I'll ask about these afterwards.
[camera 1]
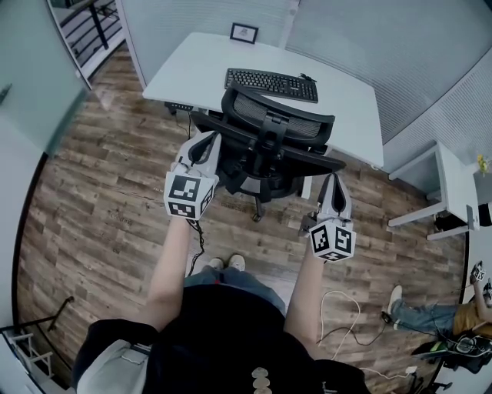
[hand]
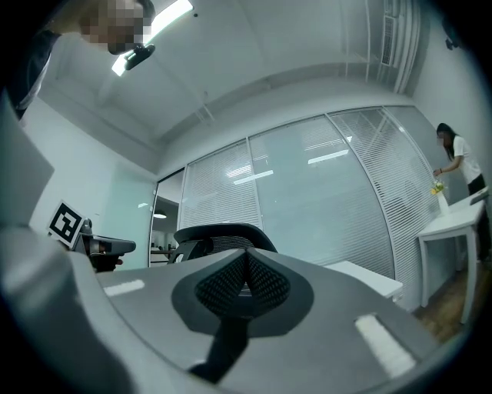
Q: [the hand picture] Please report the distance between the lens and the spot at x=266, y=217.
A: Close to 103.9 centimetres.
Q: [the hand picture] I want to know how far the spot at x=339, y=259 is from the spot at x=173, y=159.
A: Roughly 290.1 centimetres in a straight line.
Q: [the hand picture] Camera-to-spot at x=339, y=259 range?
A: 69.7 centimetres.
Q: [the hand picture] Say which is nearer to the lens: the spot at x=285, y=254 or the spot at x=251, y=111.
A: The spot at x=285, y=254, it seems.
